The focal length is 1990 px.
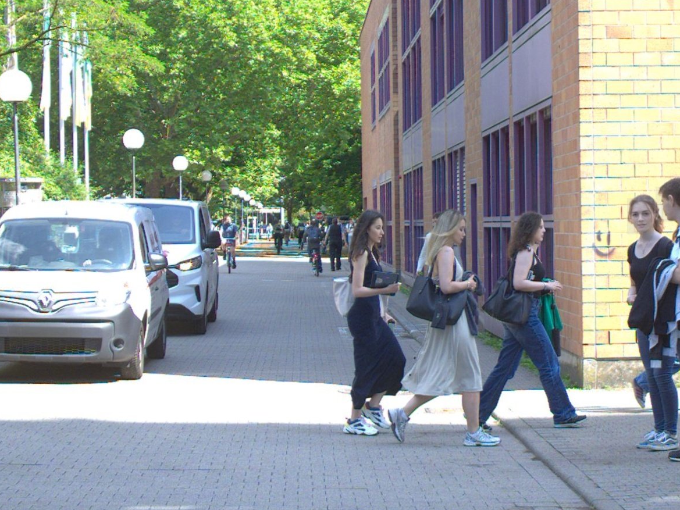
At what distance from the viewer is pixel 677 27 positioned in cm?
1813

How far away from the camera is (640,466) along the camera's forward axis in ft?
41.8

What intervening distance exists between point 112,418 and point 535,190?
9275 mm

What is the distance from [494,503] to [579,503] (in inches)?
19.2

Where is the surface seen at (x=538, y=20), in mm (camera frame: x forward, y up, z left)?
(23813, 2783, -2370)

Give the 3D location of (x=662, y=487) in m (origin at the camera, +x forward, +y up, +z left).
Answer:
(11.52, -1.34, -1.87)

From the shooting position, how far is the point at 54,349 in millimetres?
19379

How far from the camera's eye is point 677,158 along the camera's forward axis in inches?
714

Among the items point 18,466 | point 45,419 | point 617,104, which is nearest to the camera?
point 18,466

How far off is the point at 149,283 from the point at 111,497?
8447 millimetres

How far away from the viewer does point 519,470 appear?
12.8 m

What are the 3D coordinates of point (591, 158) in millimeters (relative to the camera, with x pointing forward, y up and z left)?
(18550, 895, -2344)

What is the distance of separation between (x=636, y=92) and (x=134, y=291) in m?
5.23

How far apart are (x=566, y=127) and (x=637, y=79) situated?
196cm

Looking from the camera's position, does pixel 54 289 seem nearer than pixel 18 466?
No

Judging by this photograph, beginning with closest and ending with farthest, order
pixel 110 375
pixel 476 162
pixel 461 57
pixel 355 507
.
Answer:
pixel 355 507
pixel 110 375
pixel 476 162
pixel 461 57

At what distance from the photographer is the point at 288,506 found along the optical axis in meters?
11.1

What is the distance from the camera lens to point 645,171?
1814cm

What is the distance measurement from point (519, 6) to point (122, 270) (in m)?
9.93

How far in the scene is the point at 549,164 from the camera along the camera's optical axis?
2361cm

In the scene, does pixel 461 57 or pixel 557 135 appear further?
pixel 461 57

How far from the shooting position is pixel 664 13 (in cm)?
1815

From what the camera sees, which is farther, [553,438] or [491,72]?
[491,72]
